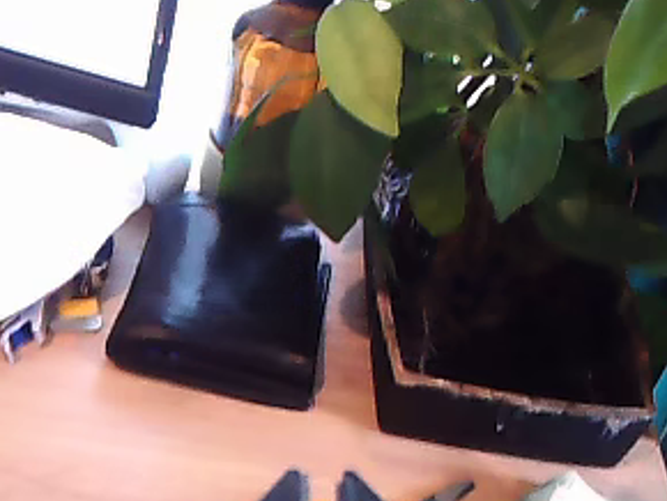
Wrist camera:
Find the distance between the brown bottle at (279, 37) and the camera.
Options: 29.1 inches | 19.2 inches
19.2 inches
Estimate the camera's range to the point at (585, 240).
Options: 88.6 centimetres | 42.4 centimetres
42.4 centimetres
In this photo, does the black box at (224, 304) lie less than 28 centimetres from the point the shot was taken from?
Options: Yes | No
No
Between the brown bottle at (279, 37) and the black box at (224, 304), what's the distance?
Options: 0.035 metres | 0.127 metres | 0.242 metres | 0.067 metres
0.127 metres
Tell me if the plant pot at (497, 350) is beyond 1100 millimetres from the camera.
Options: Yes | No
No
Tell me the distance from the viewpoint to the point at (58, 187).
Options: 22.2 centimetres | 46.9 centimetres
46.9 centimetres
